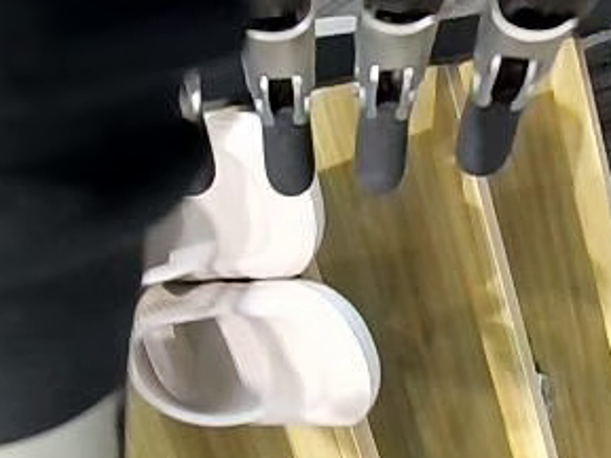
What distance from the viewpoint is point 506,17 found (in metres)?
0.13

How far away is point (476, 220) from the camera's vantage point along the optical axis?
512 millimetres

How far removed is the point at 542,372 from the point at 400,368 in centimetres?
19.5

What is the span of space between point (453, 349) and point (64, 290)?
1.716 feet

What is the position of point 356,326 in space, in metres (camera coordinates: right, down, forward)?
(0.027, 0.051, 0.348)

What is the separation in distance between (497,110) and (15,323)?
141 mm

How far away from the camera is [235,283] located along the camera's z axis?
41.6 centimetres

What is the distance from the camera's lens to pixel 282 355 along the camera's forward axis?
0.40m

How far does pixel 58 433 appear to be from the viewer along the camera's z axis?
5.8 cm

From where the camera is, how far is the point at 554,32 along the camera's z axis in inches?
5.35

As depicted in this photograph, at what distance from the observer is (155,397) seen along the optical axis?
1.328 ft

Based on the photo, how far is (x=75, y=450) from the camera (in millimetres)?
60

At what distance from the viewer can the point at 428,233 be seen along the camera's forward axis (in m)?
0.54

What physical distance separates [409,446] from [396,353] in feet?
0.31

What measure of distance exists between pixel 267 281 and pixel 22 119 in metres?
0.35

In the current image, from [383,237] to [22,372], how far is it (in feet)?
1.68

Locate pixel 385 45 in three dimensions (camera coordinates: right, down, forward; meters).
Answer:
(0.017, -0.040, 0.154)

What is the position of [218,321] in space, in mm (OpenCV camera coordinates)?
(-57, 61, 427)
